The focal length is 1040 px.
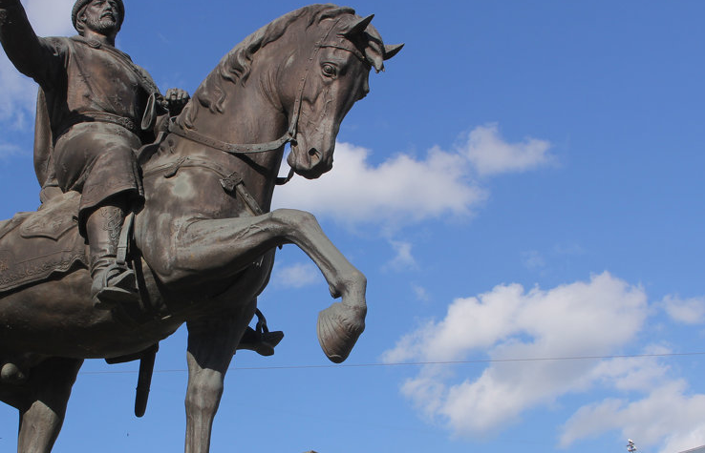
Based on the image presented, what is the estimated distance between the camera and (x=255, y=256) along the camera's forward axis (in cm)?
570

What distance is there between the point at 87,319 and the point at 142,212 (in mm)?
757

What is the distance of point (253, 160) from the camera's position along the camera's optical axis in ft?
20.8

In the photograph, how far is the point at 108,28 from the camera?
25.2ft

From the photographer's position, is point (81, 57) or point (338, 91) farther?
point (81, 57)

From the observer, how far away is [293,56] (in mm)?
6421

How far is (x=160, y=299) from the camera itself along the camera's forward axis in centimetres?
608

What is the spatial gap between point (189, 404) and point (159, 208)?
119 centimetres

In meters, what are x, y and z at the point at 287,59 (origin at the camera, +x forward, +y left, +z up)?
(6.45, 0.41, 1.03)

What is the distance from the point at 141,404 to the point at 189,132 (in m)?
1.96

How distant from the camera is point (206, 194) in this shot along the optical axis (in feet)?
20.0

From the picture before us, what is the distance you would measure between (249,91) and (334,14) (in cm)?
71

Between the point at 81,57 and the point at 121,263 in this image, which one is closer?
the point at 121,263

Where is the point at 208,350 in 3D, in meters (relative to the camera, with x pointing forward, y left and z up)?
(6.27, 0.88, -0.76)

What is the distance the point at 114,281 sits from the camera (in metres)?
5.77

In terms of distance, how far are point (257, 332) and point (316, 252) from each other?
161cm

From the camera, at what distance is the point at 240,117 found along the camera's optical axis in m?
6.48

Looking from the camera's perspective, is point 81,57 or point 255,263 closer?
point 255,263

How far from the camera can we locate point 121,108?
23.7 ft

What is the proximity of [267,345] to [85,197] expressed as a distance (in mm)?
1608

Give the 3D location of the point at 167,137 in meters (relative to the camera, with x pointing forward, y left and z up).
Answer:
(6.66, 1.19, 0.57)
